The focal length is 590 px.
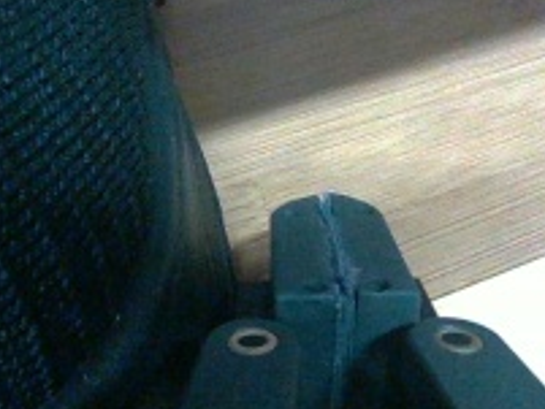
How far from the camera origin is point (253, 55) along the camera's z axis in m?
0.157

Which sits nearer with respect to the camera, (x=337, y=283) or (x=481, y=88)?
(x=337, y=283)

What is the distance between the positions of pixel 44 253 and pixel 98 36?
0.089 ft

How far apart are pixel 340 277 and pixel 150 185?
0.027 metres

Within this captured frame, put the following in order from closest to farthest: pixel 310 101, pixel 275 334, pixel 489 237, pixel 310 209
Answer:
pixel 275 334 < pixel 310 209 < pixel 489 237 < pixel 310 101

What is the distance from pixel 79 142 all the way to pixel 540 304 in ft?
0.310

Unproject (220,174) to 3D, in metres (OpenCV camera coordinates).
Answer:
(-0.012, -0.007, 0.134)

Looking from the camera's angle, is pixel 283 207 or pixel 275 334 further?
pixel 283 207

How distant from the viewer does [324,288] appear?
0.072 m

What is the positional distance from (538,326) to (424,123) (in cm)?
5.4

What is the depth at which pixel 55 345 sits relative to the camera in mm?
62

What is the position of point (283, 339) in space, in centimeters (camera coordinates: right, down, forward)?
(0.1, 1.5, 6.5)

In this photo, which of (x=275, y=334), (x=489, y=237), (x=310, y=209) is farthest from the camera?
(x=489, y=237)

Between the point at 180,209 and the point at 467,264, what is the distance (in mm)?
69

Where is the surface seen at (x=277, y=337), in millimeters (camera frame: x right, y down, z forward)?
(1, 15, 65)

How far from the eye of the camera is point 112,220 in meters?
0.068

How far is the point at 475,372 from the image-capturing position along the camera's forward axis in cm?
6.0

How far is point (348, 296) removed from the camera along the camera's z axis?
7.1 centimetres

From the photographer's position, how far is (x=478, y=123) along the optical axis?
14.1 centimetres

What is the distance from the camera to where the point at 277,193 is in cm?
13.0

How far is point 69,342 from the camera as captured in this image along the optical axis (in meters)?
0.062

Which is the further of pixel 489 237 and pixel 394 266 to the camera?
pixel 489 237
